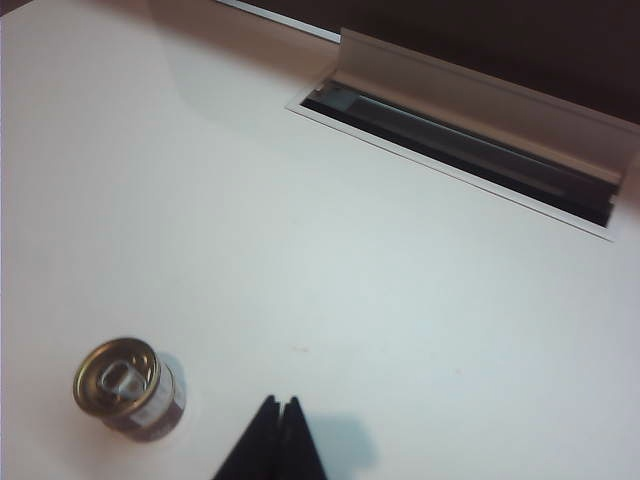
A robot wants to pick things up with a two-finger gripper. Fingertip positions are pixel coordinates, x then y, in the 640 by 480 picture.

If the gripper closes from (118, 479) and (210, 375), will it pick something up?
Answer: No

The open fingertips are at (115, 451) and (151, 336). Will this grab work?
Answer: Yes

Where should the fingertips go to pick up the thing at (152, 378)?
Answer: [[88, 437], [173, 348]]

